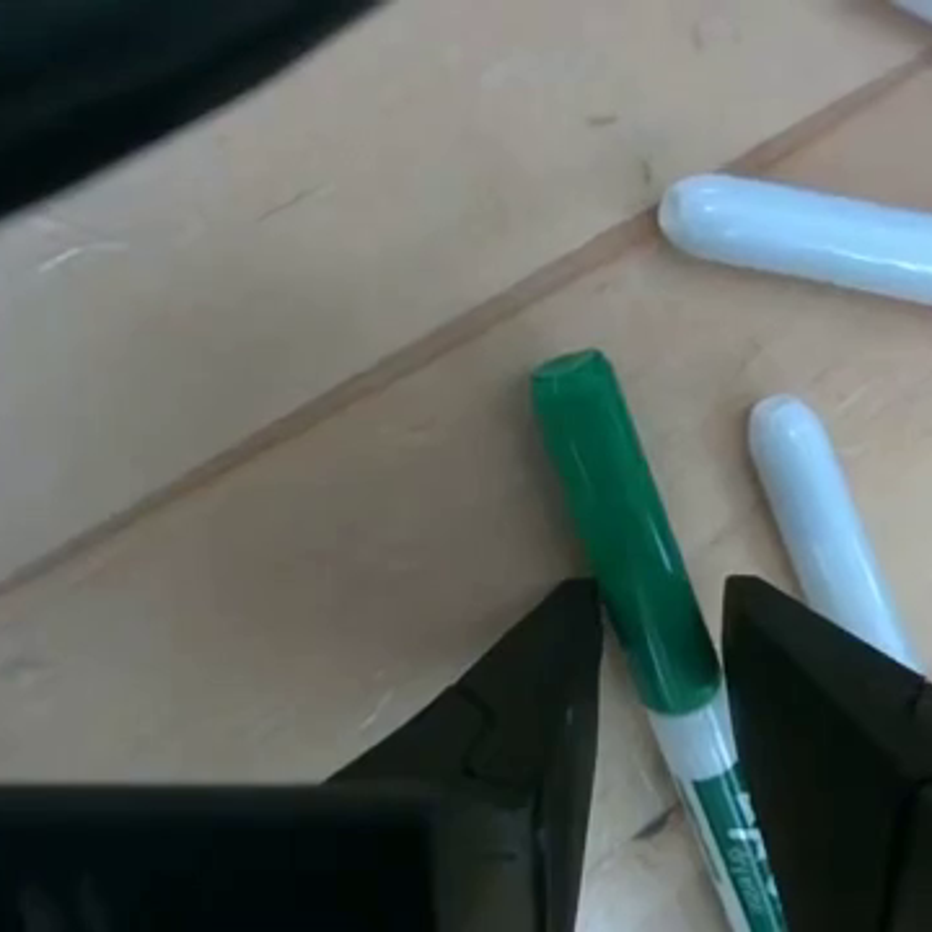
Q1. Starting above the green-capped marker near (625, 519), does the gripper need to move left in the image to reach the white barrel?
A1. no

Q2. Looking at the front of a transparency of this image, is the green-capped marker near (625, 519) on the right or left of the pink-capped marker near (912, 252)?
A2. left

